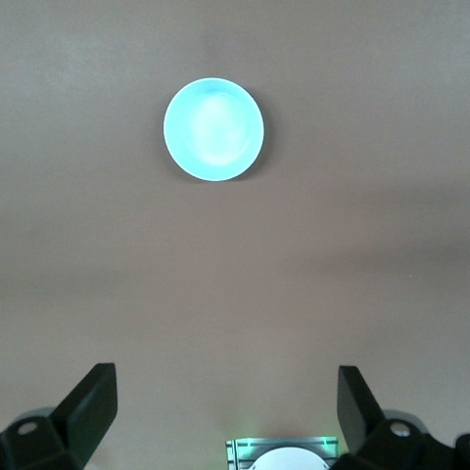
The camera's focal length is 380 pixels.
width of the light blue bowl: 12.2cm
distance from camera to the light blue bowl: 49.3cm
